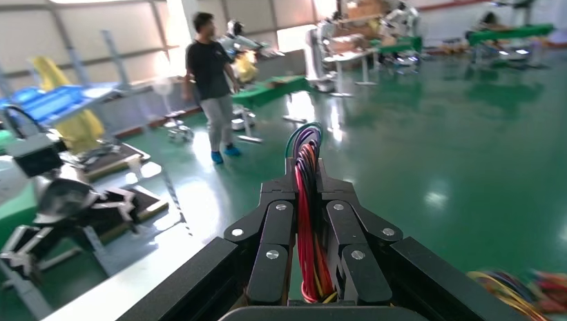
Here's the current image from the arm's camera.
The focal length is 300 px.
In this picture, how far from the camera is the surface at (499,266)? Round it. 169 centimetres.
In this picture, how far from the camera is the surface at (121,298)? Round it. 99 centimetres.
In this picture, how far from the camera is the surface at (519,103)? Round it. 377 centimetres.
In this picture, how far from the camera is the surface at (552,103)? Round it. 358 centimetres.
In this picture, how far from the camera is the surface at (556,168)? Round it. 240 centimetres.
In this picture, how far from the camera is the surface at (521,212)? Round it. 203 centimetres.
